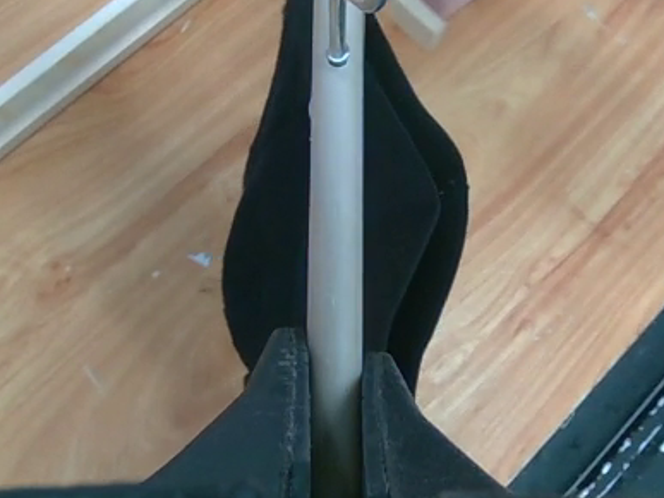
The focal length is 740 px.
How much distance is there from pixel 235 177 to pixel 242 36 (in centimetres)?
10.0

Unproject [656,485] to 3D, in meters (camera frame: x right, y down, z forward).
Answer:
(0.198, 0.144, 0.442)

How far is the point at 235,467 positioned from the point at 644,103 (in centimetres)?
50.8

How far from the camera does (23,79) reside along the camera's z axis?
0.419 m

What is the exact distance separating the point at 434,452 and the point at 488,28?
476 mm

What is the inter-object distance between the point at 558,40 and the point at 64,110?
13.31 inches

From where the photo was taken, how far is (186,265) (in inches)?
17.61

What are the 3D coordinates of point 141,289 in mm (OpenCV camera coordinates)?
(-112, 24, 440)

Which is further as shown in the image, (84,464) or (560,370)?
(560,370)

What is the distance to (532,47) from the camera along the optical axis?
0.521 meters

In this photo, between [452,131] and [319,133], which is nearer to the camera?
[319,133]

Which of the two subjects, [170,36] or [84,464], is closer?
[84,464]

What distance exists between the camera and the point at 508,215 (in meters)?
0.482

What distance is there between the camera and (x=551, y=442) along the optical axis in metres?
0.446

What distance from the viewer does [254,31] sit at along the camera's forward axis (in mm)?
497

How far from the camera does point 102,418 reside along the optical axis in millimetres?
417

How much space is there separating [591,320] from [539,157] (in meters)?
0.114

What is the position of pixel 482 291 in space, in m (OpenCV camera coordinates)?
(0.095, 0.027, 0.465)

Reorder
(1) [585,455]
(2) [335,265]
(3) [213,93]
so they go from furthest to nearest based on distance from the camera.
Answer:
(3) [213,93]
(1) [585,455]
(2) [335,265]

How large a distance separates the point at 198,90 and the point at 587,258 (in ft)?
0.903

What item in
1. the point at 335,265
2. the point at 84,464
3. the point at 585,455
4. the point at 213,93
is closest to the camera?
the point at 335,265

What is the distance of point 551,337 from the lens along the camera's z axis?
46.2 centimetres

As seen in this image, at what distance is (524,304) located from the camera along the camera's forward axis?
0.466 m
